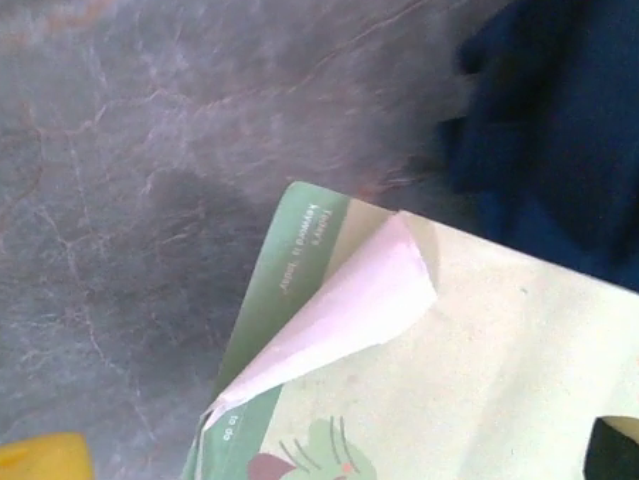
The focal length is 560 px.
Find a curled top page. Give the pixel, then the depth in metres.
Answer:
(350,310), 0.125 metres

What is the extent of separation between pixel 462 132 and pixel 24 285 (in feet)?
0.509

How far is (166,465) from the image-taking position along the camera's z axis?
192mm

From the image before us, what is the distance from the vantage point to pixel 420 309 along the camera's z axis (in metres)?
0.130

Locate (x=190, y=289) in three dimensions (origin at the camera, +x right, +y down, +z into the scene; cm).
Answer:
(-4.3, 1.7, 18.9)

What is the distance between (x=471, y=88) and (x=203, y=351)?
15.6 centimetres

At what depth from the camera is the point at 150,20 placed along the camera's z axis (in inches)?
6.78

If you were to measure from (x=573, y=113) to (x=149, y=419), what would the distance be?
0.174 meters

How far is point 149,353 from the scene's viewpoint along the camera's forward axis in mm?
185

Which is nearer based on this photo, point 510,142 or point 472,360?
point 472,360

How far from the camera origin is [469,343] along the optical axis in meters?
0.133

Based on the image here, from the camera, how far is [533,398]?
132 millimetres

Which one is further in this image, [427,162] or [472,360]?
[427,162]

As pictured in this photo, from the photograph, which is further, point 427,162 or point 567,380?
point 427,162

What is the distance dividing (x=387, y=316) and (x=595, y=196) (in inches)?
3.69

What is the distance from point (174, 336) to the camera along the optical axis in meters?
0.188

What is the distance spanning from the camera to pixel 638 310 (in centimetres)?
13.0

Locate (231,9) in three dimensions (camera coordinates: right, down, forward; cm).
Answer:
(-2.9, -7.6, 18.4)
